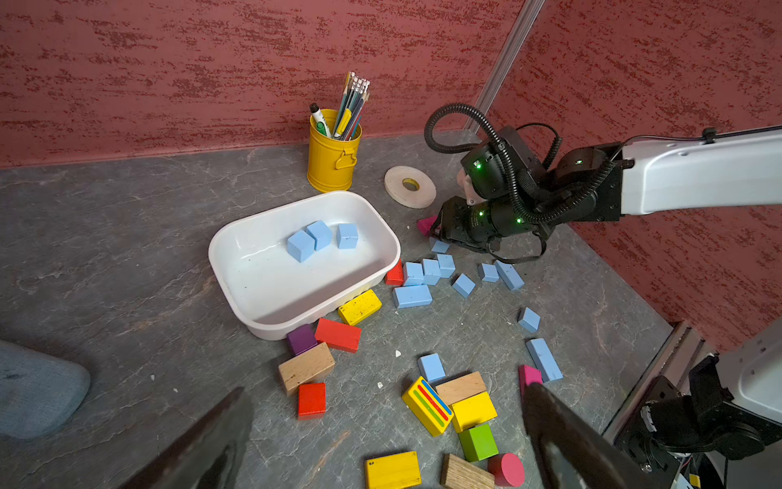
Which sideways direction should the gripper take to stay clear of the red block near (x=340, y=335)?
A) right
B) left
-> A
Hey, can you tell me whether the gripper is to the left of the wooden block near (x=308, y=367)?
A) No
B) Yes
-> A
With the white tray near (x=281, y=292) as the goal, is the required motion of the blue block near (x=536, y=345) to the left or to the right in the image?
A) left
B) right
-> A
